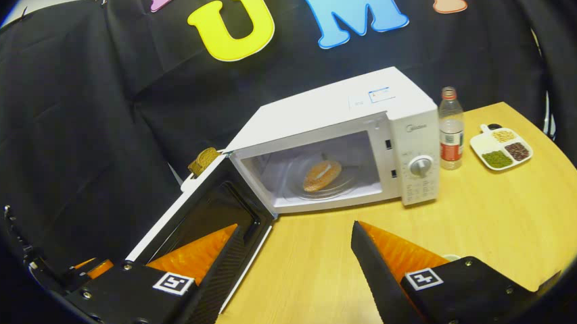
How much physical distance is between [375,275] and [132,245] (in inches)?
57.24

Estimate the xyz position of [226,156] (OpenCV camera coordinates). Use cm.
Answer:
(-13.0, -1.0, 44.3)

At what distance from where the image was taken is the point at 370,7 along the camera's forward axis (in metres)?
0.48

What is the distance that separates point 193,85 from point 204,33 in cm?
23.7

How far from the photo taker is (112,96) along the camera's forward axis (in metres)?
0.72

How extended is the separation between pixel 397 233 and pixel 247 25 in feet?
2.63

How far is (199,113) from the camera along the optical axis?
2.648 ft

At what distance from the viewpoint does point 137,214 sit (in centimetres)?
95.4

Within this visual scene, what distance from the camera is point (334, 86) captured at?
21.87 inches

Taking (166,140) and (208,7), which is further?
(166,140)

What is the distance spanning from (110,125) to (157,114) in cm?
27.5

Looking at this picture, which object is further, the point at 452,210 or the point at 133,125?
the point at 133,125

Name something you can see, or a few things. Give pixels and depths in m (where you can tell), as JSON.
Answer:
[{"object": "food", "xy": [322, 175], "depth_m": 0.550}, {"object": "wooden table", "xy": [502, 221]}]

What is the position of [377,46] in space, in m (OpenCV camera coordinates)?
(0.287, -0.411, 0.556)

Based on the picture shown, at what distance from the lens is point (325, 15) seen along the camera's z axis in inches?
20.62

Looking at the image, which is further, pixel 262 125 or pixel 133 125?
pixel 133 125

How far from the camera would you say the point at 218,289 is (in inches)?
3.62

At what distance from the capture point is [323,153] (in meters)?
0.62
